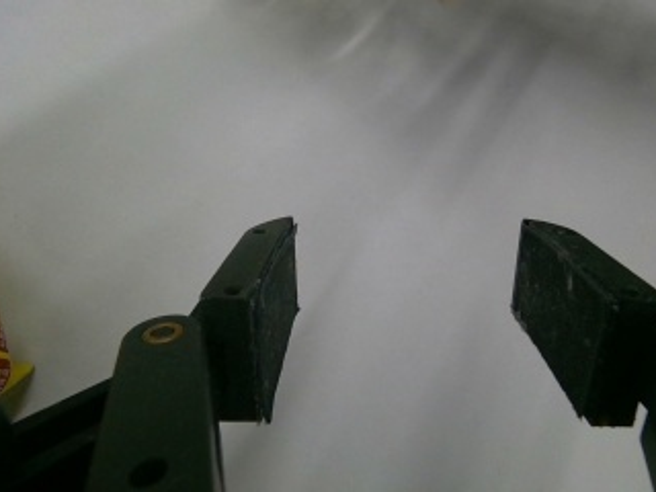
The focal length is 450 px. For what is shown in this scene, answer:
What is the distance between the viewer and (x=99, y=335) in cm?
14.4

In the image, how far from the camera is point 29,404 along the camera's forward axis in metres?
0.134

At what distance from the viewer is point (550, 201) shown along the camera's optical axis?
0.206m

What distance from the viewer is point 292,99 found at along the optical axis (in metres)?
0.193

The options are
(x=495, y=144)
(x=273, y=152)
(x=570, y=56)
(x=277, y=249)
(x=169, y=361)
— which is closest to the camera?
(x=169, y=361)

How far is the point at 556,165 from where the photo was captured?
0.216 m

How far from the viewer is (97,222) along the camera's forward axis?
157mm

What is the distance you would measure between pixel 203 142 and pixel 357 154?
6.2cm

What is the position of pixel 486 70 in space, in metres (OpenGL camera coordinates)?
(0.084, 0.093, -0.229)

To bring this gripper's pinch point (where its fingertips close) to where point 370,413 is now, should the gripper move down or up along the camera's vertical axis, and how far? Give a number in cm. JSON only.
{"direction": "down", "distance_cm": 5.5}

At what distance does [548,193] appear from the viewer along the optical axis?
0.207m

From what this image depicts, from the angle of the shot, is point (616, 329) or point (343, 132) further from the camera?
point (343, 132)

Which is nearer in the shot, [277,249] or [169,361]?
[169,361]

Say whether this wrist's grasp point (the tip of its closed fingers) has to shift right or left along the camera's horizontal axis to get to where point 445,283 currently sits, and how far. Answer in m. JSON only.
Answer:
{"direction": "right", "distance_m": 0.029}

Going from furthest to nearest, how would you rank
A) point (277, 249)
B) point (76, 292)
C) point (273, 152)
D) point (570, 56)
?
point (570, 56) → point (273, 152) → point (76, 292) → point (277, 249)

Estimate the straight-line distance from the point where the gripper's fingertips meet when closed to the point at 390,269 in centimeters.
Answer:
6.4

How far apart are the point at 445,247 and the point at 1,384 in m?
0.151

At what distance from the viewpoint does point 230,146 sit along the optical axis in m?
0.178

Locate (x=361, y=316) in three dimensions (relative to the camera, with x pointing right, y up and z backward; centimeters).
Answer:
(1.3, -2.6, -16.5)

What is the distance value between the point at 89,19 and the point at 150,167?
0.233 feet

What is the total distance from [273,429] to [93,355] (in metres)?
0.060

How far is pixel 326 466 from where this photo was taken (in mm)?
143

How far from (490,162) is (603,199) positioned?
6.5 cm

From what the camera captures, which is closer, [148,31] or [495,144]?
[148,31]

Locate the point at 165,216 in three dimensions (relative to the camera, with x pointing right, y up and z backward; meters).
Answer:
(-0.057, 0.011, -0.162)

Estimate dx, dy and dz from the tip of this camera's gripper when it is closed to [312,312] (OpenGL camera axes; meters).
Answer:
(-0.024, -0.022, -0.051)
